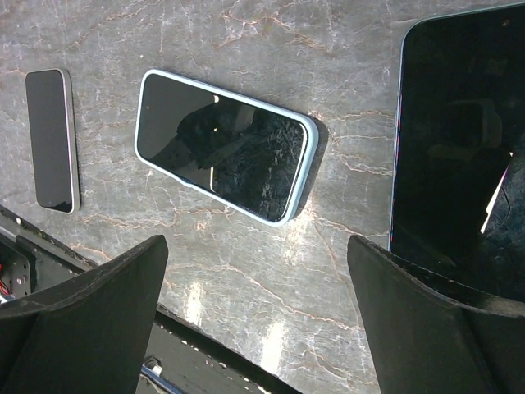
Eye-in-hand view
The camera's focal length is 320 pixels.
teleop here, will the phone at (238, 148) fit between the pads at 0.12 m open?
yep

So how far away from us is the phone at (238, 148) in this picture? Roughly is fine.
approx. 0.22 m

